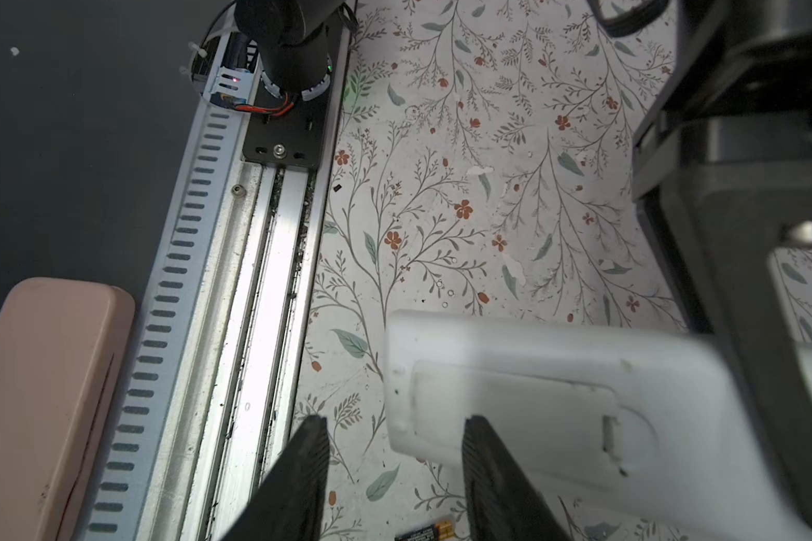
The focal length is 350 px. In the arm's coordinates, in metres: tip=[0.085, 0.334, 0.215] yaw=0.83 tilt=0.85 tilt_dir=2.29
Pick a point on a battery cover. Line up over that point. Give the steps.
Battery cover: at (521, 408)
Spot straight below the gripper: (381, 423)
Gap right in the picture ≈ 0.039 m
Gap up in the picture ≈ 0.005 m
Picture right, in the arm's axes = (cos(yaw), sin(yaw)) = (cos(0.83), sin(0.83)) = (0.675, 0.738)
Picture up, in the arm's axes = (-sin(yaw), cos(yaw)) = (-0.738, 0.675)
Move = gap right · picture right + gap up · picture up = 0.039 · (0.675, 0.738) + 0.005 · (-0.738, 0.675) = (0.023, 0.032) m
New position = tip + move = (0.085, 0.334) + (0.023, 0.032) = (0.108, 0.366) m
Length of the move = √(0.023² + 0.032²) = 0.039 m
Lined up before the move (within 0.02 m)? 0.039 ≥ 0.02, so no
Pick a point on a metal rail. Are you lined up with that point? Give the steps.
Metal rail: at (267, 258)
Spot straight below the gripper: (381, 423)
Gap right in the picture ≈ -0.084 m
Gap up in the picture ≈ 0.108 m
Picture right, in the arm's axes = (cos(yaw), sin(yaw)) = (cos(0.83), sin(0.83)) = (0.675, 0.738)
Picture up, in the arm's axes = (-sin(yaw), cos(yaw)) = (-0.738, 0.675)
Move = gap right · picture right + gap up · picture up = -0.084 · (0.675, 0.738) + 0.108 · (-0.738, 0.675) = (-0.136, 0.011) m
New position = tip + move = (0.085, 0.334) + (-0.136, 0.011) = (-0.051, 0.345) m
Length of the move = √((-0.136)² + 0.011²) = 0.136 m
Lined up (within 0.02 m)? 0.136 ≥ 0.02, so no
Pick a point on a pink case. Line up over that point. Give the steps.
Pink case: at (19, 408)
Spot straight below the gripper: (381, 423)
Gap right in the picture ≈ -0.218 m
Gap up in the picture ≈ -0.002 m
Picture right, in the arm's axes = (cos(yaw), sin(yaw)) = (cos(0.83), sin(0.83)) = (0.675, 0.738)
Picture up, in the arm's axes = (-sin(yaw), cos(yaw)) = (-0.738, 0.675)
Move = gap right · picture right + gap up · picture up = -0.218 · (0.675, 0.738) + (-0.002) · (-0.738, 0.675) = (-0.146, -0.162) m
New position = tip + move = (0.085, 0.334) + (-0.146, -0.162) = (-0.061, 0.172) m
Length of the move = √((-0.146)² + (-0.162)²) = 0.218 m
Lined up before the move (within 0.02 m)? 0.218 ≥ 0.02, so no
